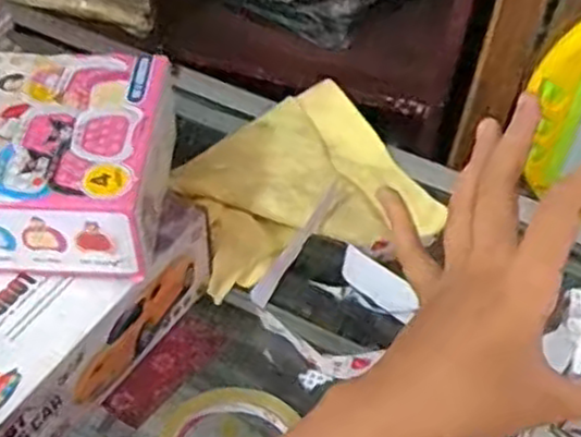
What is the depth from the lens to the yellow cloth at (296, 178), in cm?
57.5
